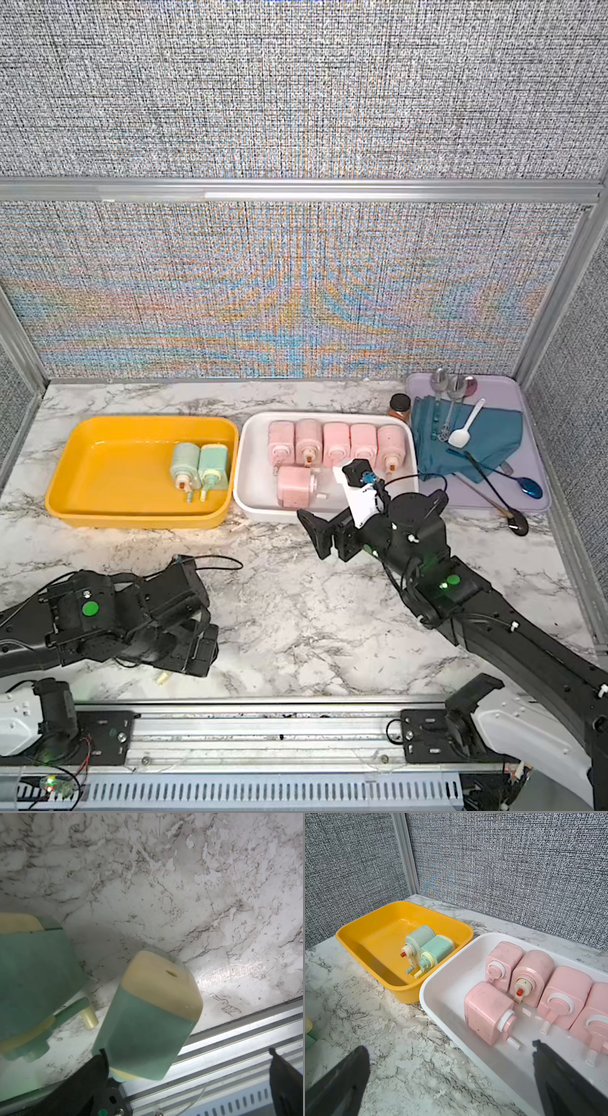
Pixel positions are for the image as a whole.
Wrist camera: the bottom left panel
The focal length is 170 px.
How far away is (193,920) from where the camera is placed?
6.37 inches

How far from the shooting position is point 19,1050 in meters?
0.115

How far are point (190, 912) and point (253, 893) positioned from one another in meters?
0.066

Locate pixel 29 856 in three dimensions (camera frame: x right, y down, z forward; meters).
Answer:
(-0.095, -0.081, 0.160)

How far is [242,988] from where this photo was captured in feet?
0.569

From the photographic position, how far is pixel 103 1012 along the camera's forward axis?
185 millimetres

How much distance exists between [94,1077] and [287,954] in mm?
202

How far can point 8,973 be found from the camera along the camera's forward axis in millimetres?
104

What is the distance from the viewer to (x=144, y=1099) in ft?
0.682

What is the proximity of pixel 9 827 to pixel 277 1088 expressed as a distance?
0.805 feet

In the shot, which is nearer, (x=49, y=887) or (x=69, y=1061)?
(x=49, y=887)

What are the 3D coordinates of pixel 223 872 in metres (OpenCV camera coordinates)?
(0.069, -0.081, 0.151)

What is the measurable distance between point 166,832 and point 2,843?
12.8 centimetres

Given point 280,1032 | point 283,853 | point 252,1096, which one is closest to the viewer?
point 283,853

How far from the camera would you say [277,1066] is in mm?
73

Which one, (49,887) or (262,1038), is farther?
(262,1038)

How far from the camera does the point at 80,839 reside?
154 millimetres
